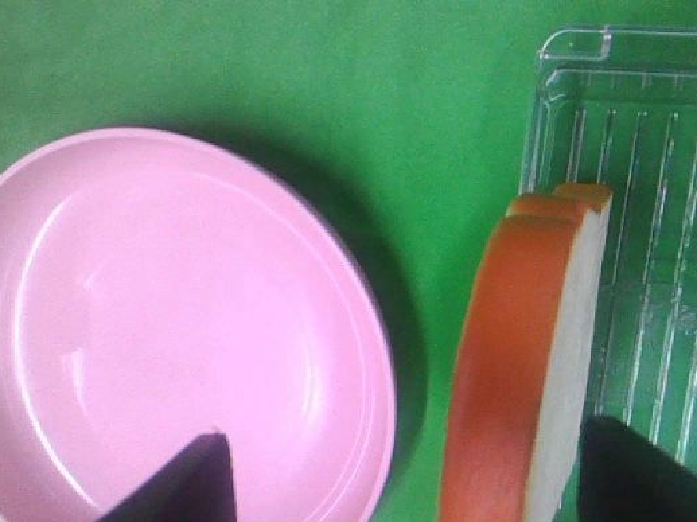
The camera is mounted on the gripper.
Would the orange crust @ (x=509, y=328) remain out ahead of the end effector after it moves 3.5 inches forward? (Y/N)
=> N
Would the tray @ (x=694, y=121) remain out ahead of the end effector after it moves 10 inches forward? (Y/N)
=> N
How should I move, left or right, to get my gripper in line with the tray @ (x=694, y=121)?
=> right
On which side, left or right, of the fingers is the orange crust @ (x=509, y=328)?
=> right
